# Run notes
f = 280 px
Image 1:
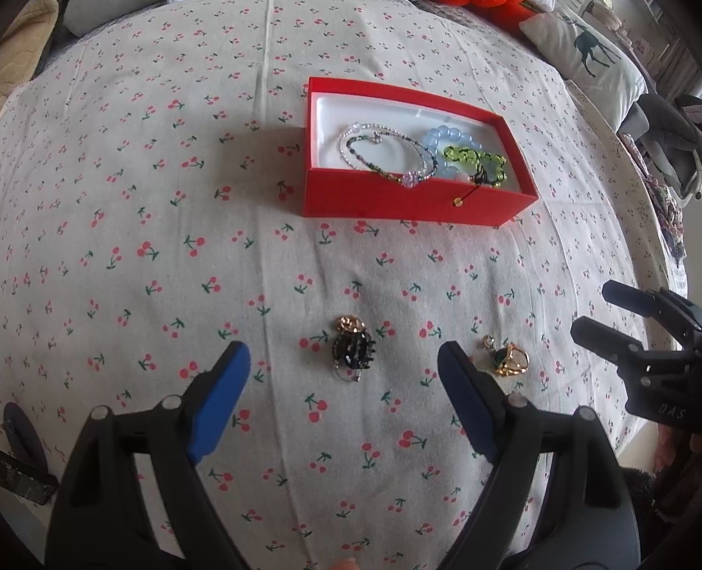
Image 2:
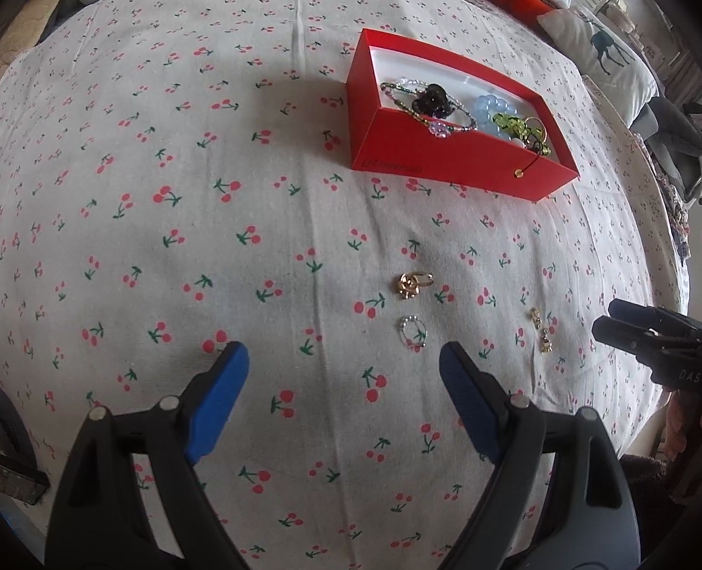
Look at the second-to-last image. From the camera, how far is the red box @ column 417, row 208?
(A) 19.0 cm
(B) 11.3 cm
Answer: (A) 19.0 cm
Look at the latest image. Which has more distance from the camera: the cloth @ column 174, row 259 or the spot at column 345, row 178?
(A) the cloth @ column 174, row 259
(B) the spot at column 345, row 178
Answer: (B) the spot at column 345, row 178
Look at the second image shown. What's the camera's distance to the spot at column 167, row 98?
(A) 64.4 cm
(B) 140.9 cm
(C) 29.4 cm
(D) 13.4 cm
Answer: (D) 13.4 cm
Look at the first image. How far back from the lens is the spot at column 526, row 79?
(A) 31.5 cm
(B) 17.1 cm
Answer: (A) 31.5 cm
